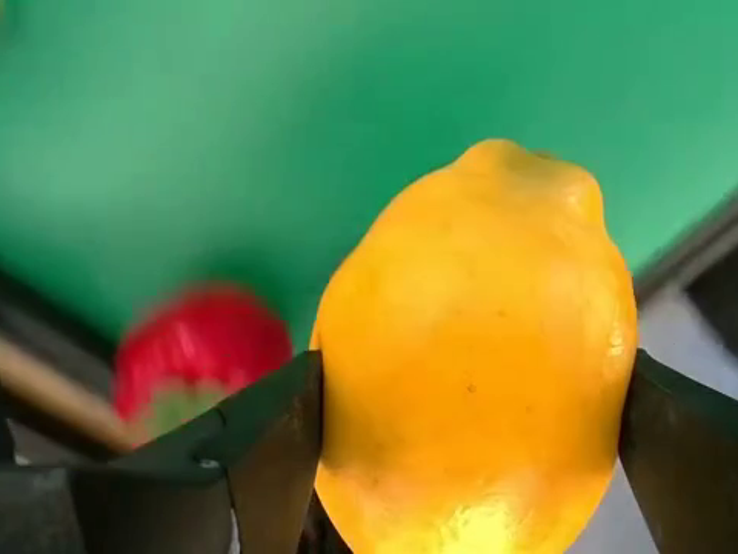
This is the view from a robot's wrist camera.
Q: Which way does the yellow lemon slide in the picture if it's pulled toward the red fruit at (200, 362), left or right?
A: left
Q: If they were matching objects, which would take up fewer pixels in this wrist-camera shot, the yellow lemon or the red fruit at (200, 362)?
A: the red fruit
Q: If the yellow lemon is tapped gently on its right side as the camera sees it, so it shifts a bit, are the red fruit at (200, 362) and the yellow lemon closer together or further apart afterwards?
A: closer together
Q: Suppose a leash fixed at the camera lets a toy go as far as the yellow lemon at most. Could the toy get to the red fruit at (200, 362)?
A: no
